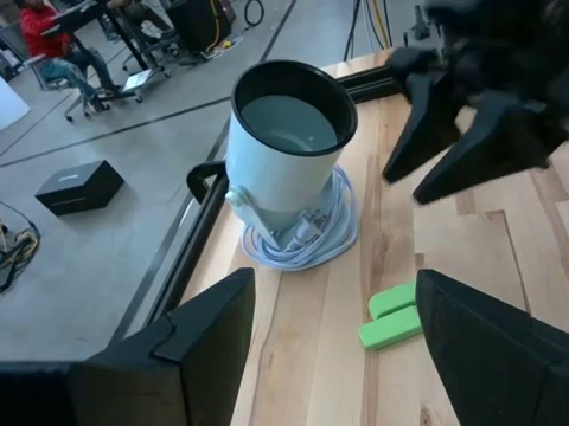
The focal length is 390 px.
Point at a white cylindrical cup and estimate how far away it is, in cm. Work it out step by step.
Location: (293, 123)
Opposite edges: (249, 193), (316, 69)
Size in pixels = sqrt((316 - 249)^2 + (193 - 69)^2) = 141 px
True size ≈ 13.5 cm
Distance from the camera = focal length * true size / size in pixels = 390 * 13.5 / 141 = 37.3 cm
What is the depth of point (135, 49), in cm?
387.0
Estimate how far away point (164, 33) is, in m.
4.011
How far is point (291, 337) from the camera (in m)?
0.369
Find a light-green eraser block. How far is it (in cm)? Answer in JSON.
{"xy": [390, 329], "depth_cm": 32.4}
